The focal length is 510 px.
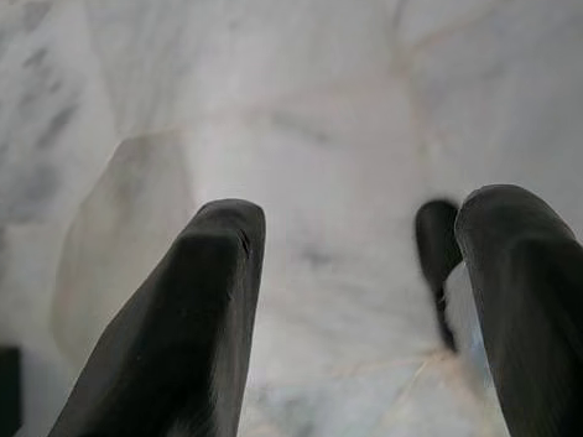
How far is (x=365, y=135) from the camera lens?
63.3 cm

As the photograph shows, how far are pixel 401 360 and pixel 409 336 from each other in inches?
1.33

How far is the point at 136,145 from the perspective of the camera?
69.3 cm

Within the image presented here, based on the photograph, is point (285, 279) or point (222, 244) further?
point (285, 279)

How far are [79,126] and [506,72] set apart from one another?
1.868 ft

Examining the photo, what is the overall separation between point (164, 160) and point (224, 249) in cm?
63.9

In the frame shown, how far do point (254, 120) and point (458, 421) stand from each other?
470 mm

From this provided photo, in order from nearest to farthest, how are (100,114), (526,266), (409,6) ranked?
(526,266)
(409,6)
(100,114)

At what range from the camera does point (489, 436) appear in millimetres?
644

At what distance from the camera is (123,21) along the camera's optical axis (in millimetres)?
681

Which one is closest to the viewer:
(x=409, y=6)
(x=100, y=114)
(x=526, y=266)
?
(x=526, y=266)

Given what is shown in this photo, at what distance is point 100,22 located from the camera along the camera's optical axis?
2.255ft

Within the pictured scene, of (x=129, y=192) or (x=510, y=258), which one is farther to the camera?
(x=129, y=192)

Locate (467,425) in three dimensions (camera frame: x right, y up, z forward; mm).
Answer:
(226, -266, 647)

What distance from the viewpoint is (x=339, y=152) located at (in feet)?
2.104

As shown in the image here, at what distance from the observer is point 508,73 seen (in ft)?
1.947

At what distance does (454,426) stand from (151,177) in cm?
51.5

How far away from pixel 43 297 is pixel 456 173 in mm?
607

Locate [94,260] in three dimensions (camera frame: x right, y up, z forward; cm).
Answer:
(-27.3, -5.8, 72.8)

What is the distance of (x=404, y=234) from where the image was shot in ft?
2.083

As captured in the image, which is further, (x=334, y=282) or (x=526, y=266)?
(x=334, y=282)

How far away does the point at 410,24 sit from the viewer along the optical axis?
0.610 meters

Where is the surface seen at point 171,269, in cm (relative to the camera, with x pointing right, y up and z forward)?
(-1.6, -0.7, 7.1)
